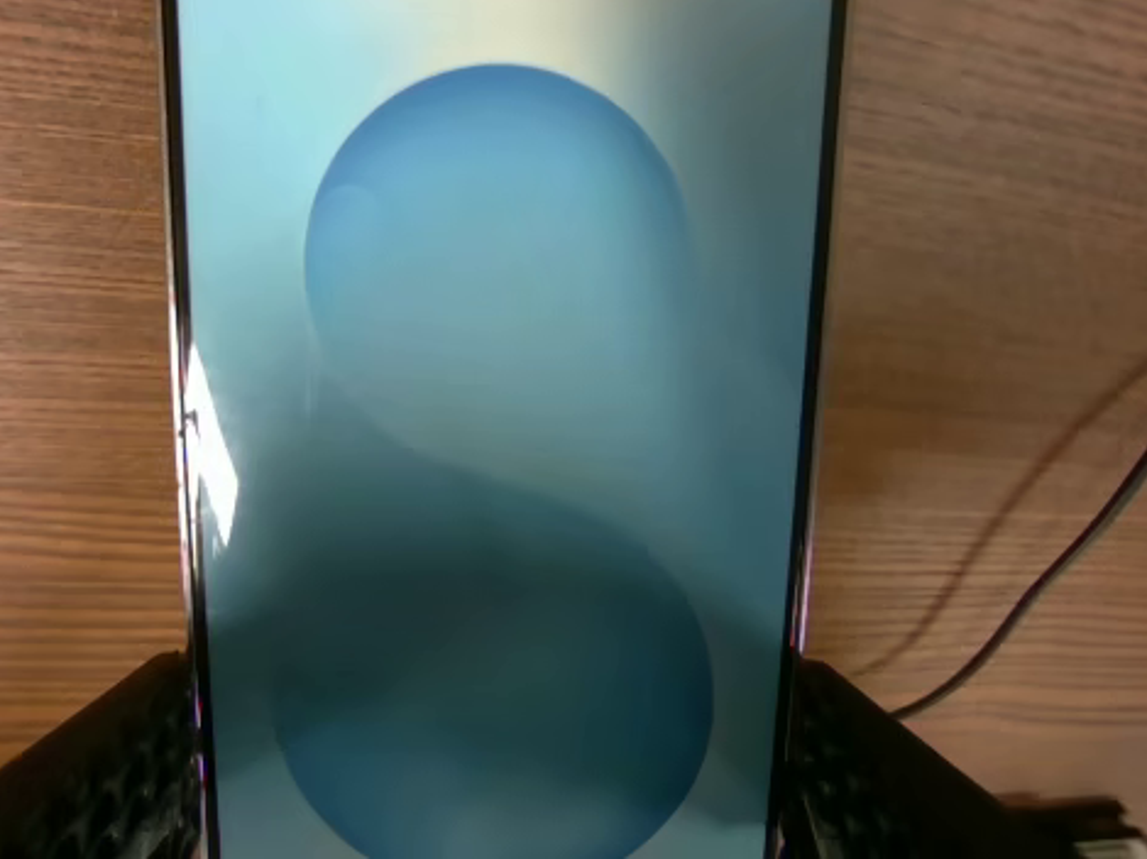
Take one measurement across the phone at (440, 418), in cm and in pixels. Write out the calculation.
Actual span ≈ 6.7 cm
Edge pixels: (179, 418), (813, 418)
Span in pixels = 813 − 179 = 634 px
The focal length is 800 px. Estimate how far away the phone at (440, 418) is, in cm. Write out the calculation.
Depth = focal length × actual span / span in pixels = 800 × 6.7 / 634 = 8.5 cm
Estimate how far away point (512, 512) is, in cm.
8.4
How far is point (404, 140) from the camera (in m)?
0.078
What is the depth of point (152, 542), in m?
0.205
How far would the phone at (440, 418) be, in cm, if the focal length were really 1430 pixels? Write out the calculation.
Depth = focal length × actual span / span in pixels = 1430 × 6.7 / 634 = 15.1 cm
